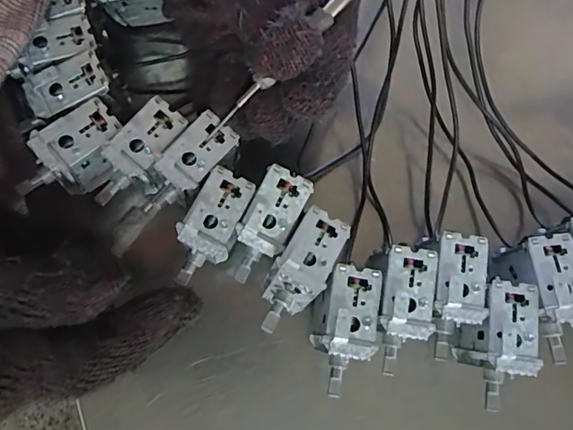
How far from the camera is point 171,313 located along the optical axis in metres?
0.209

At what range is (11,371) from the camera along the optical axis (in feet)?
0.575

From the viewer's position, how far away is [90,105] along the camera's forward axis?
0.226 meters

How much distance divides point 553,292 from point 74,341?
0.202 metres

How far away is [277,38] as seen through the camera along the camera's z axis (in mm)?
193

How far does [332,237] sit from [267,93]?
2.80 inches

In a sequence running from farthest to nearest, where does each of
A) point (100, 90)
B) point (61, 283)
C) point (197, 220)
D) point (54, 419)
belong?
point (54, 419) > point (100, 90) > point (197, 220) > point (61, 283)

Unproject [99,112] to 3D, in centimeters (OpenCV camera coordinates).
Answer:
(-8.9, -4.9, 22.7)

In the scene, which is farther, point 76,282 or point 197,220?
point 197,220

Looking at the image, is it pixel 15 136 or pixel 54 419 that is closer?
pixel 15 136

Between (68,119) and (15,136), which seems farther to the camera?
(15,136)

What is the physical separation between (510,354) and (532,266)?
0.140ft

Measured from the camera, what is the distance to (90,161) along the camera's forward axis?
0.228 metres

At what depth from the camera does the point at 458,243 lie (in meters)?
0.214

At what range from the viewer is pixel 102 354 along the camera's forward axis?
0.629ft

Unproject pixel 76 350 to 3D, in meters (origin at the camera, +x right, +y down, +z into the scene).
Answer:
(-0.082, 0.053, 0.188)

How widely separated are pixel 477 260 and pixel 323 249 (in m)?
0.069

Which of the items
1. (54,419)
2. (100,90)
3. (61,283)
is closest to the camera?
(61,283)

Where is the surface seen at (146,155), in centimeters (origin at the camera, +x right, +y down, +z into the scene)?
(-6.5, -2.8, 22.3)

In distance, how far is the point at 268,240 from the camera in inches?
8.38

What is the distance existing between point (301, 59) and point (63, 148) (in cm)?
11.6

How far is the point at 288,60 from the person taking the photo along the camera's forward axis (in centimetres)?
19.5

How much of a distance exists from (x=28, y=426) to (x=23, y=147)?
107.3 cm
